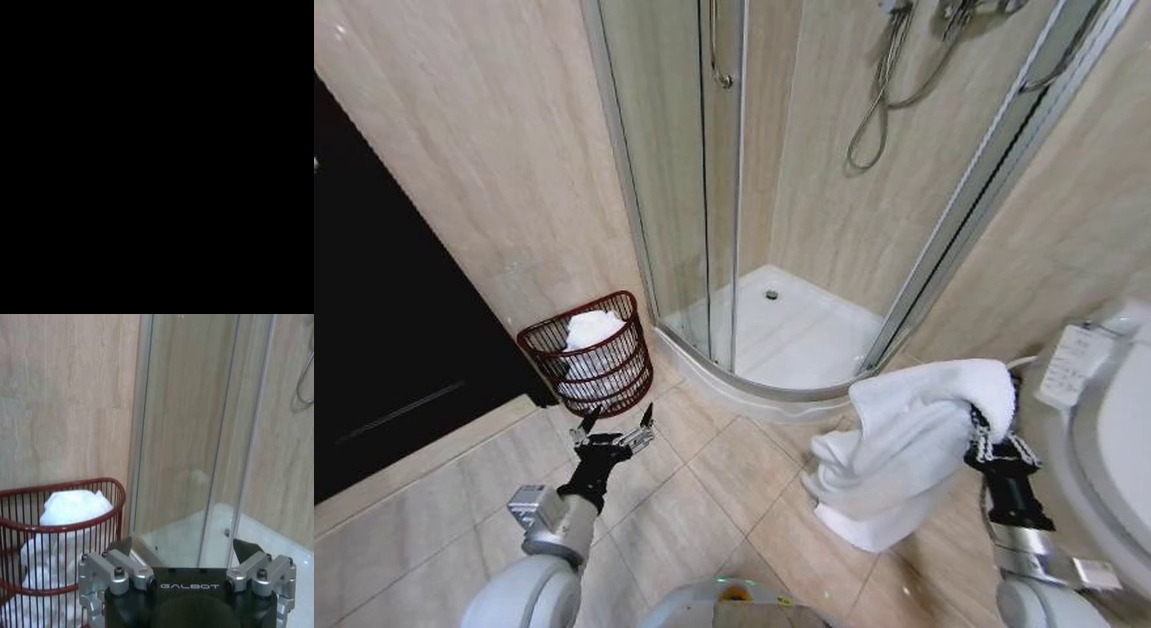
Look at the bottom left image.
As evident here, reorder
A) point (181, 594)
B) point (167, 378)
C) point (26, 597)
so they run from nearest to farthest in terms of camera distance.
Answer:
point (181, 594), point (26, 597), point (167, 378)

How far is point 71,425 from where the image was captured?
75.5 cm

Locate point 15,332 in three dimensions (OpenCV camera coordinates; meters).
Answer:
(-0.384, -0.285, 0.617)

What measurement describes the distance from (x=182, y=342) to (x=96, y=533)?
0.543 meters

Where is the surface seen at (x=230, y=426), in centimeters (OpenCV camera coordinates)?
(21.7, -9.8, 61.5)

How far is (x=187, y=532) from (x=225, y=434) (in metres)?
0.290

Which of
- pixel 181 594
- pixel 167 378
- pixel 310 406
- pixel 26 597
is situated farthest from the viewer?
pixel 310 406

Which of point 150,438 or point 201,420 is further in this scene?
point 150,438

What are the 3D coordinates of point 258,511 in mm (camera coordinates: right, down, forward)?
(663, 201, 1352)

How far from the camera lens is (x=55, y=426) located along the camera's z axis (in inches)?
28.60

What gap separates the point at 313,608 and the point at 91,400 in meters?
1.129

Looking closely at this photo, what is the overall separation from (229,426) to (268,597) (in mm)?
533

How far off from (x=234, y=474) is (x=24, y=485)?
26.00 inches

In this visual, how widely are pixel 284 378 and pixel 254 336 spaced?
0.826m

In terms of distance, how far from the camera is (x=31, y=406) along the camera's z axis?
67.5 cm

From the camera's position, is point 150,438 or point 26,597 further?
point 150,438

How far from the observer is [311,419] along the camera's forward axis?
1119mm

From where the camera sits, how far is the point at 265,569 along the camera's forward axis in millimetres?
136

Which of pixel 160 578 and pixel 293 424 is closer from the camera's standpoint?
pixel 160 578

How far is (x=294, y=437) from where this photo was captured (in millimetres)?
1182

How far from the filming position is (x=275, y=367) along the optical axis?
4.056 ft

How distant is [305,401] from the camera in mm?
1139

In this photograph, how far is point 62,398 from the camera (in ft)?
2.359
